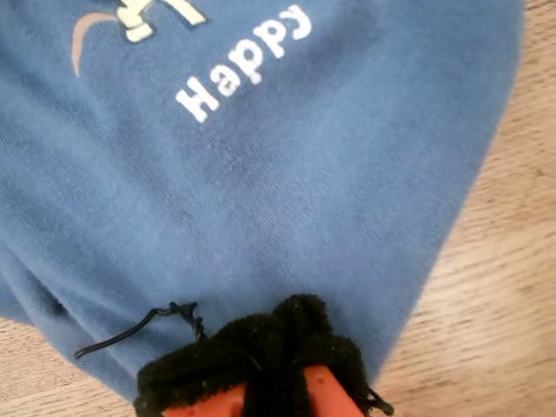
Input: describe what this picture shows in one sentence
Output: A blue garment with "Happy" printed in white lies on a light wood surface, with a gripper with black fuzzy tips and orange-red parts at the bottom edge.
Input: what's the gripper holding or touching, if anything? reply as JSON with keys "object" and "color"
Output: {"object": "fabric garment", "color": "blue"}
Input: At what distance from the camera does the T-shirt seen at <261, 174> appear in mm?
Output: ~104 mm.
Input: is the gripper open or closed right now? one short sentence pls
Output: The gripper looks closed, with its black fuzzy tips together.
Input: How far off is point <29, 208> from whoever took this picture in mm?
Output: ~115 mm.
Input: Checking: how far is point <389, 271> from my camera right now in mm?
Output: ~99 mm.
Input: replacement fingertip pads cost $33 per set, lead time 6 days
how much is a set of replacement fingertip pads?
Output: A set costs $33.
